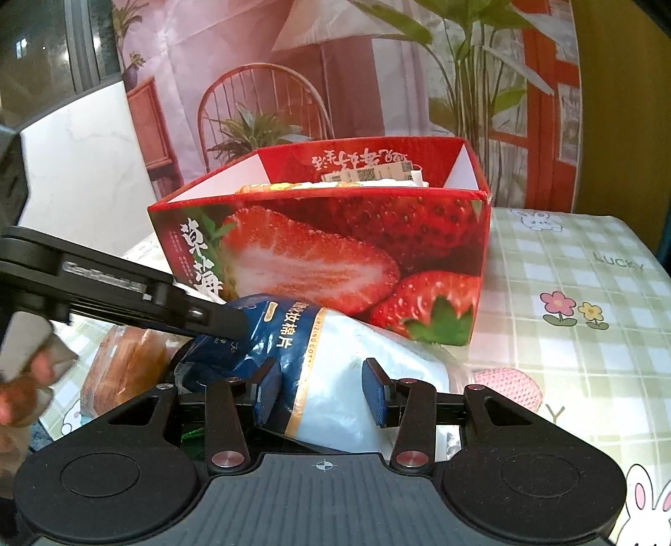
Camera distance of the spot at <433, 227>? ~17.9 cm
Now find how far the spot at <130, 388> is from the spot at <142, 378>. ~1.5 cm
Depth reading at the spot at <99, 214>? ~99.1 cm
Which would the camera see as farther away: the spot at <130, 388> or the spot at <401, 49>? The spot at <401, 49>
